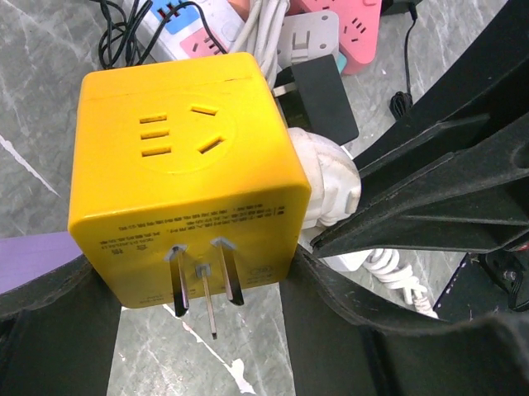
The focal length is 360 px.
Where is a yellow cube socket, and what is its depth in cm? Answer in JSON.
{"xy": [191, 191], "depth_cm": 8.5}
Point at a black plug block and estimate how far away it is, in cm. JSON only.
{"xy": [310, 94], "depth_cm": 27.5}
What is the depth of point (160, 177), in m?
0.087
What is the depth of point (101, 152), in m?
0.091
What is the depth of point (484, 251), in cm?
15.0
